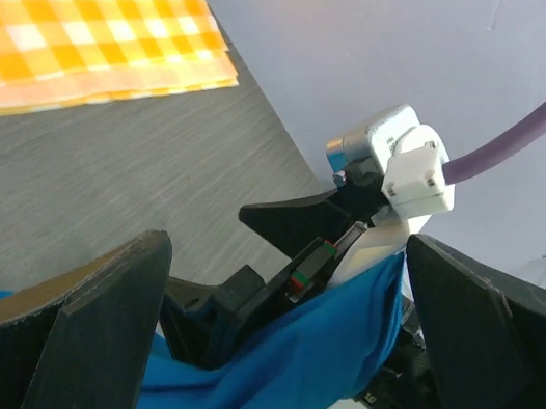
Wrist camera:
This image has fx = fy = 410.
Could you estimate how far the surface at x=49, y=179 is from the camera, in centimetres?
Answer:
It's 37.3 centimetres away.
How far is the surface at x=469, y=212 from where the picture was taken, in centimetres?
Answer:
Roughly 59.1 centimetres from the viewpoint.
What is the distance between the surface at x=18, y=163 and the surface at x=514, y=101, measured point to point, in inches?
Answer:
My estimate is 21.4 inches.
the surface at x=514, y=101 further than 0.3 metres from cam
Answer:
yes
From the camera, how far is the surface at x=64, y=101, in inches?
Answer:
15.5 inches from the camera.
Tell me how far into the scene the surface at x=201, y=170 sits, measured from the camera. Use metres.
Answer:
It's about 0.493 metres away.
